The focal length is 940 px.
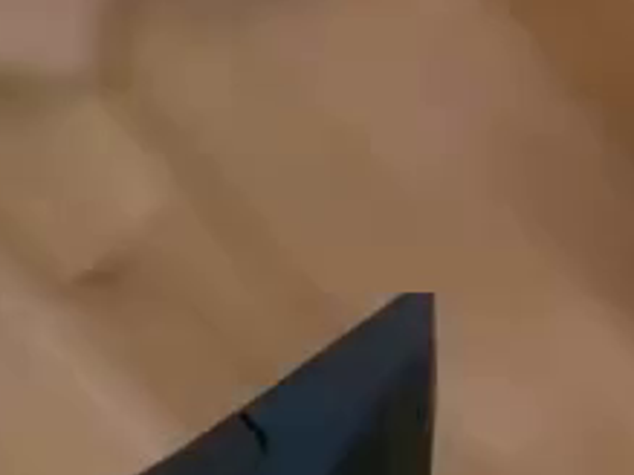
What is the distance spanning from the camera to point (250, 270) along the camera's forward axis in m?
0.248

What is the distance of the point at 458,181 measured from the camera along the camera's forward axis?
0.779 feet

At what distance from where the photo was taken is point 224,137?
0.245m

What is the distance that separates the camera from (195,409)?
254 millimetres

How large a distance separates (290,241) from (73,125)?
6.0 centimetres

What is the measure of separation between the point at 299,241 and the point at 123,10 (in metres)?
0.072

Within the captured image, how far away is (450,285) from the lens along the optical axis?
0.790ft

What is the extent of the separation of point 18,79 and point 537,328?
14.3cm

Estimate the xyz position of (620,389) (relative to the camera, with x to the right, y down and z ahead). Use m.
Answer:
(0.079, 0.040, 0.237)

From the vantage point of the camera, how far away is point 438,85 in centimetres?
23.5

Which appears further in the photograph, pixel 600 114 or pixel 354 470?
pixel 600 114

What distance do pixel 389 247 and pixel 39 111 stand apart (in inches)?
3.64

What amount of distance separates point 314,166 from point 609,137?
0.247ft

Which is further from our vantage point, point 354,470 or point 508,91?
point 508,91

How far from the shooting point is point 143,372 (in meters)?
0.255

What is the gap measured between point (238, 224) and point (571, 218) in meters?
0.084

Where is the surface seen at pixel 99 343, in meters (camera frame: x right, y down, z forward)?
(-0.052, 0.026, 0.255)

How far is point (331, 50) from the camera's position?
0.238 meters

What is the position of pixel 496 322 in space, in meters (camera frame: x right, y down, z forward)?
(0.046, 0.022, 0.240)

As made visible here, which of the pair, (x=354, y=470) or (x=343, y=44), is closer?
(x=354, y=470)

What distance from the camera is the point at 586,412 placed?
9.42 inches
